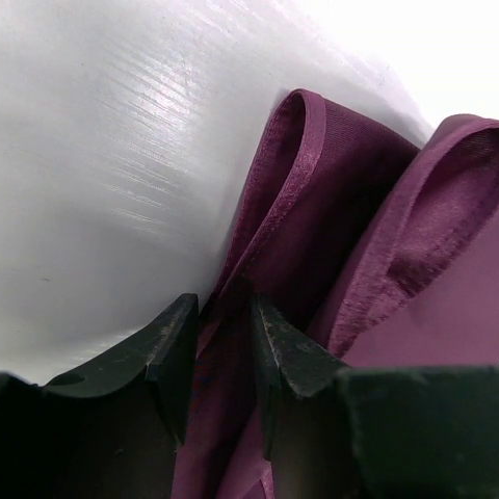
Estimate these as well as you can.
> Hey, is the cloth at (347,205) within 1 inch of your fingertips right now? Yes or no?
No.
